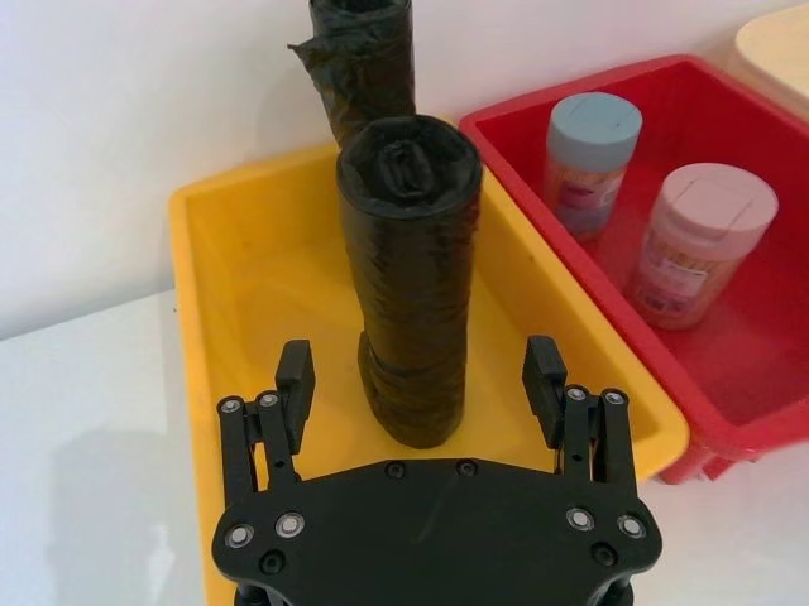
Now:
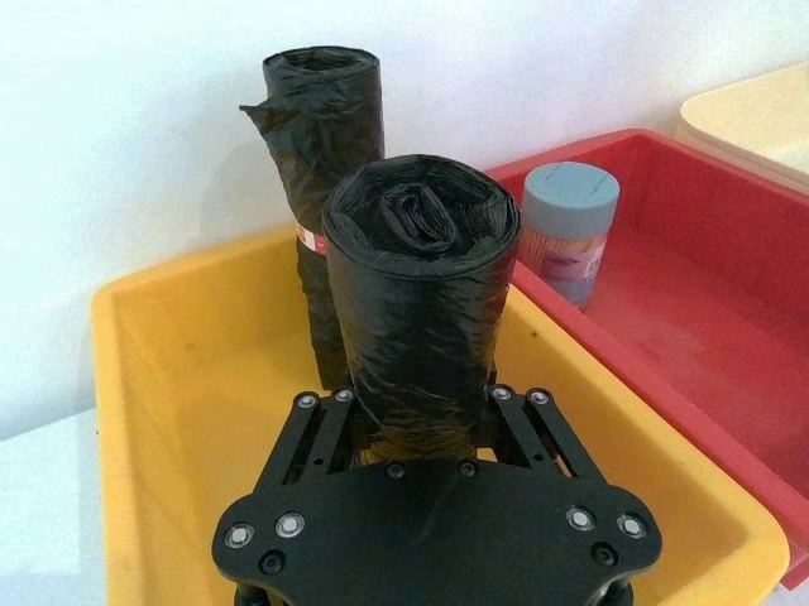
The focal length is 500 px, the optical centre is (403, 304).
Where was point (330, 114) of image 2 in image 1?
[364, 55]
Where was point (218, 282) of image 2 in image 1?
[271, 190]
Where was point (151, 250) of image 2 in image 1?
[215, 160]
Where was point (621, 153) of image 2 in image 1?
[663, 81]
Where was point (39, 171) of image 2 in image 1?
[126, 90]
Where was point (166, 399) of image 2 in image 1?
[228, 286]
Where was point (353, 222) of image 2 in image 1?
[356, 172]
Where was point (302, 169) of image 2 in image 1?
[340, 102]
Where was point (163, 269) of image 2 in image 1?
[226, 177]
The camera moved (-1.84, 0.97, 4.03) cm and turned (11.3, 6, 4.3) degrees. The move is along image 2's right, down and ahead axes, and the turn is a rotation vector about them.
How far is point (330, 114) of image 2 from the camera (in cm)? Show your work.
Same point in image 1: (364, 55)
Lens distortion: small
With the camera's turn undone = (364, 55) rotated by (-11.3, -6, -4.3) degrees = (301, 171)
Disparity in y = 171 − 114 = 57 px
Pixels from centre = 171 − 304 = -133 px
Depth = (focal length × move down − pixels from centre × move ahead) ÷ disparity = (500 × 0.97 − (-133) × 4.03) ÷ 57 = (485 − (-535.99)) ÷ 57 = 1020.99 ÷ 57 = 17.9 cm
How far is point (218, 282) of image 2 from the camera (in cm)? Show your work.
Same point in image 1: (271, 190)
Lens distortion: small
With the camera's turn undone = (271, 190) rotated by (-11.3, -6, -4.3) degrees = (212, 301)
Disparity in y = 301 − 282 = 19 px
Pixels from centre = 301 − 304 = -3 px
Depth = (focal length × move down − pixels from centre × move ahead) ÷ disparity = (500 × 0.97 − (-3) × 4.03) ÷ 19 = (485 − (-12.09)) ÷ 19 = 497.09 ÷ 19 = 26.2 cm
